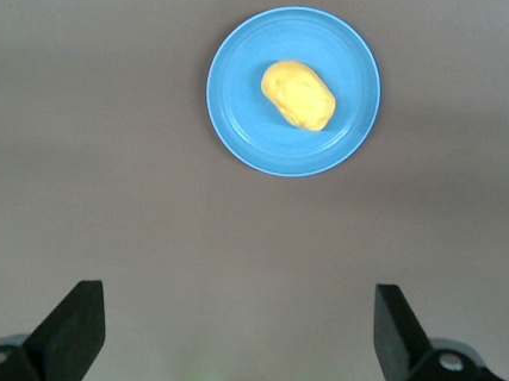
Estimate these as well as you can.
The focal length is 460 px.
Question: Which way in the onboard image, up or down, gets the tool pointing at the potato seen at (290, 83)?
Answer: up

Question: Along the viewing direction, how far away is the potato seen at (290, 83)? (Unit: centimeters)
Answer: 49.8

Question: how much do we translate the arm in the plane normal to the approach direction to target the plate seen at (311, 36)
(Unit: centimeters) Count left and down as positive.
Answer: -5.8, -12.0

Question: Is the potato seen at (290, 83) located on the left relative to the gripper in this image?
Answer: no

Question: Question for the scene: gripper goes 20 centimeters ahead in its facing direction — is the plate seen at (311, 36) still beyond it?
Answer: yes

